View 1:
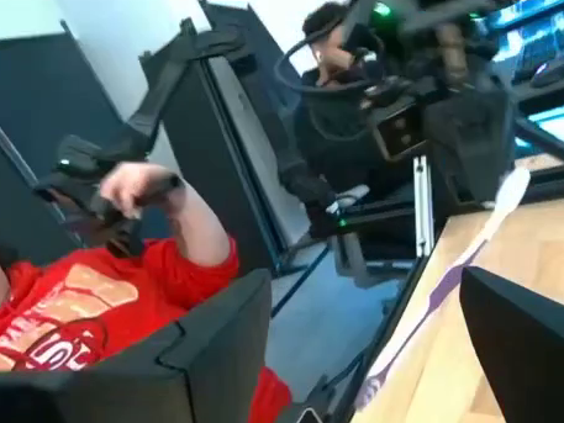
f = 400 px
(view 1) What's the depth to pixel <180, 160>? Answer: About 2.59 m.
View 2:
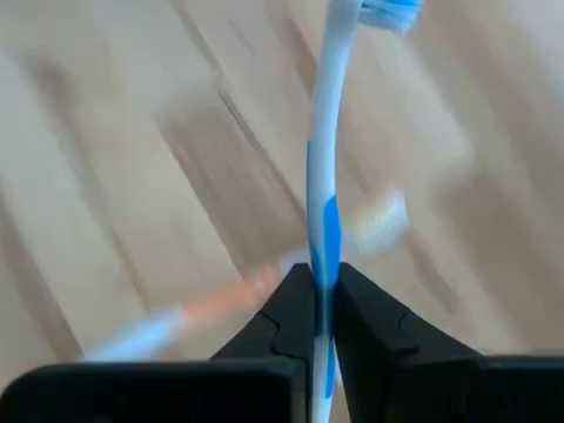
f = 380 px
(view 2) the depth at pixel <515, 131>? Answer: About 0.18 m.
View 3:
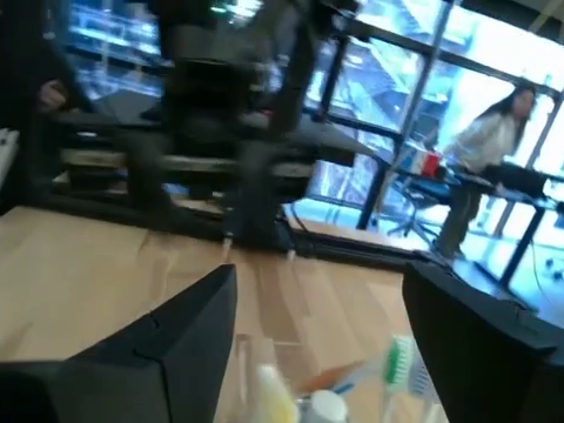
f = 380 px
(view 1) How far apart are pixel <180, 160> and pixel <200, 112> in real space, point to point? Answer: About 0.37 m.
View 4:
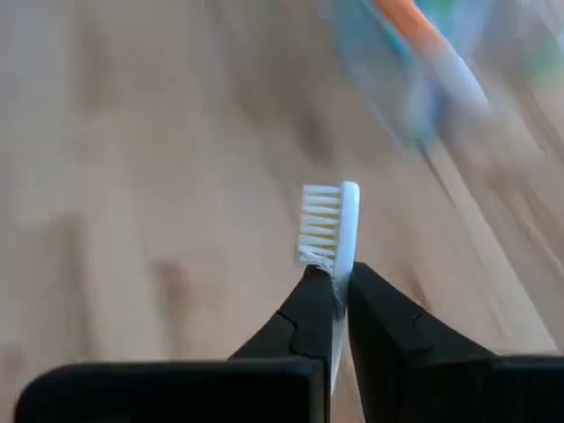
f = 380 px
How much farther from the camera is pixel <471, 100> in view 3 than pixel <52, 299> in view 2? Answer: 3.35 m.
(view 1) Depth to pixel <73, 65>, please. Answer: About 2.26 m.
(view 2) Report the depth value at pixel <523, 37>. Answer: About 0.18 m.
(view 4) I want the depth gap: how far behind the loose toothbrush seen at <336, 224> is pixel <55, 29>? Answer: About 0.21 m.
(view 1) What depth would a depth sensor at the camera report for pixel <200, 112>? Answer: About 2.38 m.
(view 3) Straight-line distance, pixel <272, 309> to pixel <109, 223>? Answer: About 0.28 m.
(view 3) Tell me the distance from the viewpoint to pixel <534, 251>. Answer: About 3.55 m.
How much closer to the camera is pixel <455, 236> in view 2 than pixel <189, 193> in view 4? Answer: 0.06 m.
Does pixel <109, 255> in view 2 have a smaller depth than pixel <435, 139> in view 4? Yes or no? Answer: Yes.
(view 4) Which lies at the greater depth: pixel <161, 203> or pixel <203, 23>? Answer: Pixel <203, 23>.
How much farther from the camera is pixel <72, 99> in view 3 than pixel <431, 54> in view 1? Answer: 0.25 m.
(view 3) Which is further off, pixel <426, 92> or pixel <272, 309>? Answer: Pixel <426, 92>.
